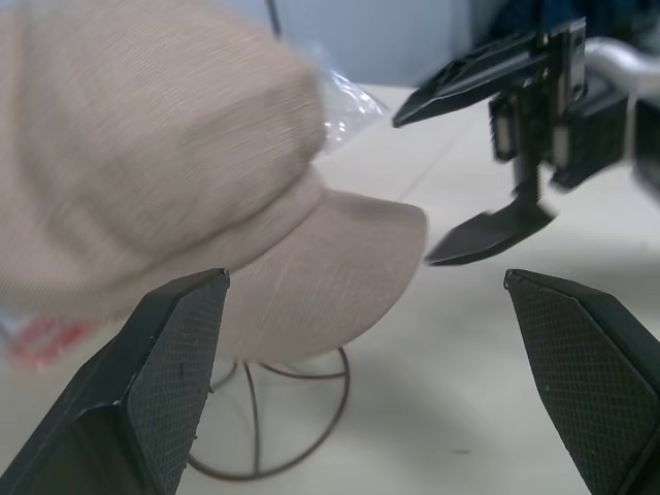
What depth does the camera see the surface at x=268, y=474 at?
about 285 mm
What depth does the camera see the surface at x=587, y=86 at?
about 193 mm
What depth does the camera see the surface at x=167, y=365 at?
about 67 mm
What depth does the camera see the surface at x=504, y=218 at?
about 219 mm
